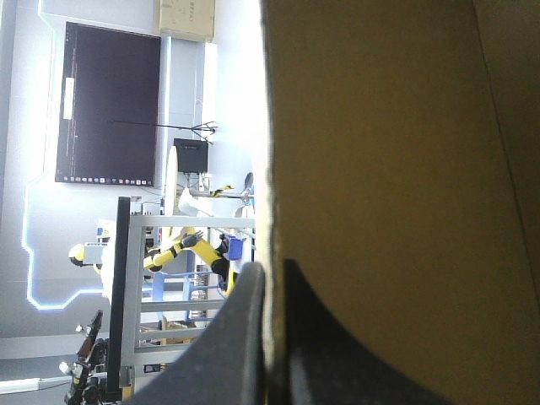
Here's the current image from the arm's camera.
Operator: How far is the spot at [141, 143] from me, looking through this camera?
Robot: 5.89 metres.
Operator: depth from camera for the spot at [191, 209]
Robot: 2.56 metres.
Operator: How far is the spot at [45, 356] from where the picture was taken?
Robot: 5.47 metres.
